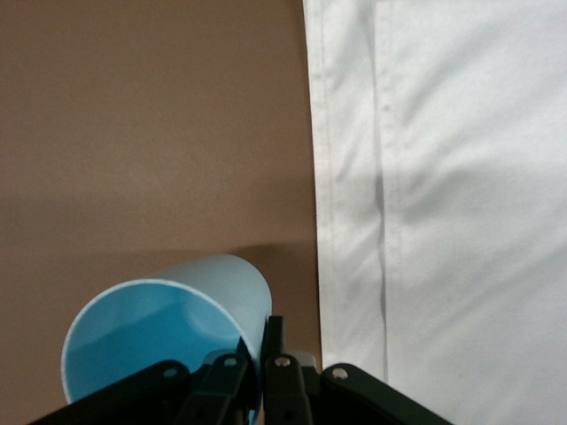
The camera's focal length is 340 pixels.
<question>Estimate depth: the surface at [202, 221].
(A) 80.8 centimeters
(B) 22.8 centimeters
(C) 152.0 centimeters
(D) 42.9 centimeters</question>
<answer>(B) 22.8 centimeters</answer>
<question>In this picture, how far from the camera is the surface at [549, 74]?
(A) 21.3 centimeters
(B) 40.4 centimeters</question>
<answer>(A) 21.3 centimeters</answer>
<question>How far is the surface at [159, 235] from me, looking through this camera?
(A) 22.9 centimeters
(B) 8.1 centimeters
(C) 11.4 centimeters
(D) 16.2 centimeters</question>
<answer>(A) 22.9 centimeters</answer>
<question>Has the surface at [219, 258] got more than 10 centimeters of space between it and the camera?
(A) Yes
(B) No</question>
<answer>(A) Yes</answer>
